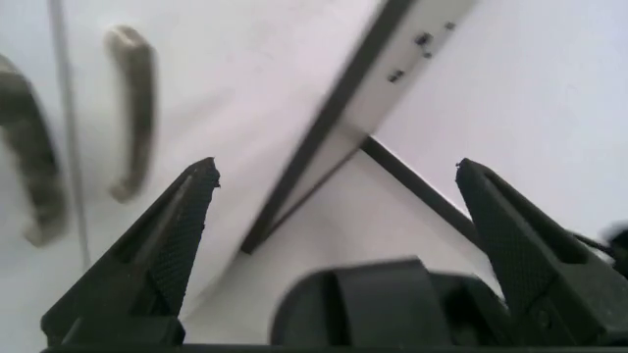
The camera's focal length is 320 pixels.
Query: How far off is the spot at pixel (x=474, y=152) from whoever took this picture?
Result: 100.9 centimeters
Query: How far off is the spot at pixel (x=473, y=71) from whoever took this picture?
Result: 88.5 centimeters
Query: How far off is the spot at pixel (x=442, y=146) from whoever took this picture?
Result: 103.7 centimeters
